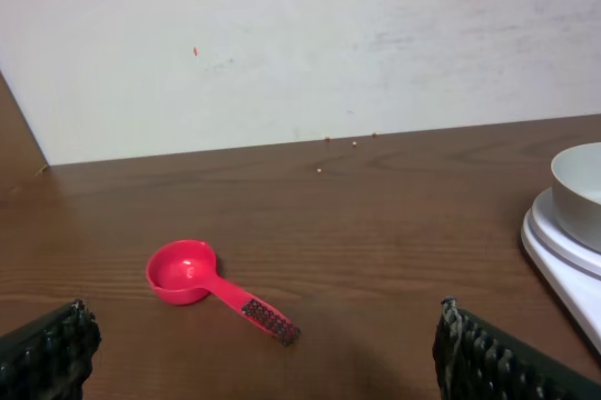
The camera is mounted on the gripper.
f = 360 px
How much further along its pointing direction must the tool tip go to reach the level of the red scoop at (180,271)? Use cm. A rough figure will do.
about 22 centimeters
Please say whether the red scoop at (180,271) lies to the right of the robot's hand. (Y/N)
N
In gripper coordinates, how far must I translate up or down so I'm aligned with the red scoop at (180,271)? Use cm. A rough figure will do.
15 centimeters down
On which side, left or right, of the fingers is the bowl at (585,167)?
right
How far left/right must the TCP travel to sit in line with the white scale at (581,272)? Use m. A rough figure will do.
0.23 meters right
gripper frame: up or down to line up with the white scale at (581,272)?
down
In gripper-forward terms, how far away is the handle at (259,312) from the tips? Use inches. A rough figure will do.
about 6 inches
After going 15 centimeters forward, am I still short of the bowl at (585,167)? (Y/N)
Y
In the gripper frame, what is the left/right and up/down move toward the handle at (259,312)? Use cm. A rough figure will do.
1 centimeter left / 14 centimeters down
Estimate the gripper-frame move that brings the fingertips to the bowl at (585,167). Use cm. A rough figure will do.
27 centimeters right; 4 centimeters down; 22 centimeters forward
